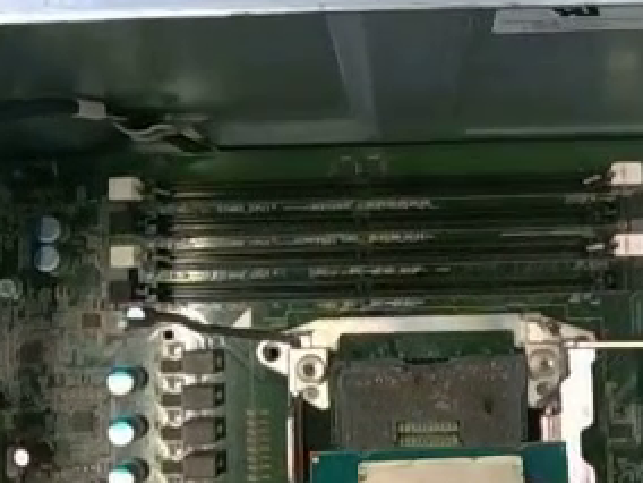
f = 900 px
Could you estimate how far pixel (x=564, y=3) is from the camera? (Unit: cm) Roughly 12.8 centimeters.
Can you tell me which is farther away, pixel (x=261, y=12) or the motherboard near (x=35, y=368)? The motherboard near (x=35, y=368) is further away.
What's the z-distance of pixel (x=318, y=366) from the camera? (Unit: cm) Approximately 27.0 centimeters.
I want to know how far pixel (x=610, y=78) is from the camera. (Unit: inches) Pixel (x=610, y=78) sits about 8.3 inches away.
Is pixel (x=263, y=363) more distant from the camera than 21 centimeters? Yes
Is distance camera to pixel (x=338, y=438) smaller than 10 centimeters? No
